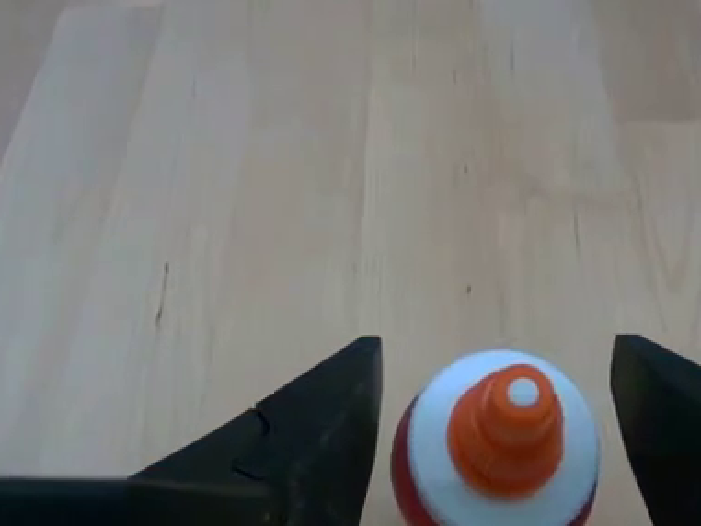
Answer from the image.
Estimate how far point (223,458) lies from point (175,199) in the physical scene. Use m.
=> ~0.175 metres
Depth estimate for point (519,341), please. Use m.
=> ~0.186 metres
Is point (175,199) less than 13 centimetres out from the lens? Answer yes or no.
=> no
